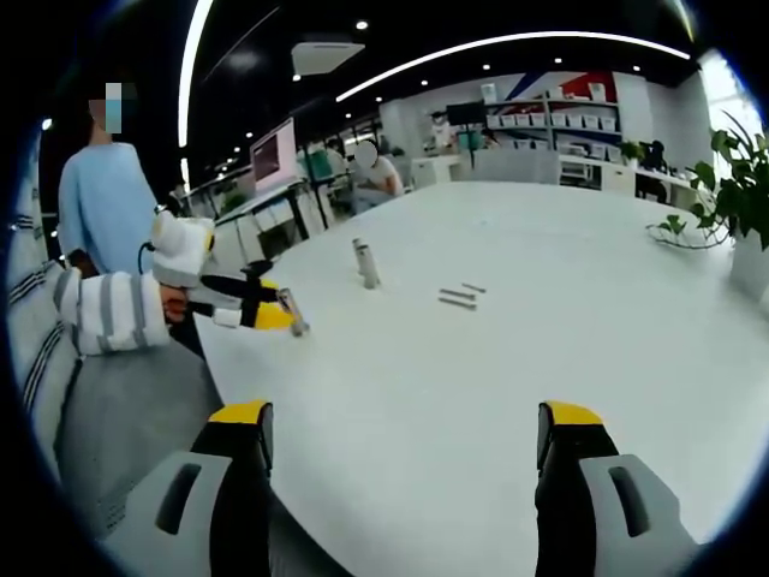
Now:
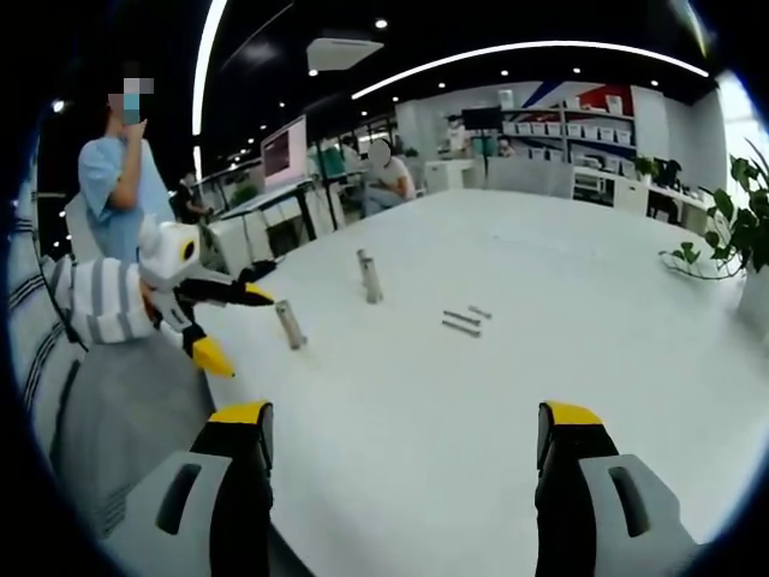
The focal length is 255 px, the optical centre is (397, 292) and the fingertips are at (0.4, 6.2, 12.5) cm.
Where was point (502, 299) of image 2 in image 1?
[495, 278]
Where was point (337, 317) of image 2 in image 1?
[336, 304]
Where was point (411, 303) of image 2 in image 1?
[407, 286]
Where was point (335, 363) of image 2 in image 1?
[338, 346]
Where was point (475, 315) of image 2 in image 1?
[469, 290]
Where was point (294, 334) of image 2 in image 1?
[297, 321]
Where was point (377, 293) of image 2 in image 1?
[375, 279]
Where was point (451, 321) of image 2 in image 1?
[446, 297]
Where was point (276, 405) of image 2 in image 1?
[276, 404]
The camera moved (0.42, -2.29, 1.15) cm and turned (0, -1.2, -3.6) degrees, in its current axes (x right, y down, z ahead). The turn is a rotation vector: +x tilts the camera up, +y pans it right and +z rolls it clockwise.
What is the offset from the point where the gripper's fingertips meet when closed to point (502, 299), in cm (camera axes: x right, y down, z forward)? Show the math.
Same point in image 1: (495, 278)
Lens distortion: too large to triangulate
Depth by eye ≈ 32.9 cm
Right of the camera ≈ 14.4 cm
Down from the camera ≈ 1.0 cm
Offset = (right, down, depth) − fingertips = (14.4, 1.0, 32.9) − (0.4, 6.2, 12.5) = (14.0, -5.2, 20.4) cm
If I closed now, would that point be between the fingertips? no
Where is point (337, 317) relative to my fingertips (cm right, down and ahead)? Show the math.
Same point in image 1: (336, 304)
Lens distortion: small
With the camera's turn undone = (336, 304) rotated by (0, 1.2, 3.6) degrees = (341, 300)
Disparity in y = 300 − 317 = -17 px
Pixels from centre = 300 − 292 = 8 px
Depth = (focal length × move down − pixels from centre × move ahead) ÷ disparity = (255 × (-2.29) − 8 × 1.15) ÷ (-17) = (-583.95 − 9.2) ÷ (-17) = -593.15 ÷ (-17) = 34.9 cm
Right of the camera ≈ -8.5 cm
Down from the camera ≈ 3.5 cm
Offset = (right, down, depth) − fingertips = (-8.5, 3.5, 34.9) − (0.4, 6.2, 12.5) = (-8.9, -2.7, 22.4) cm
If I closed now, would that point be between the fingertips? no
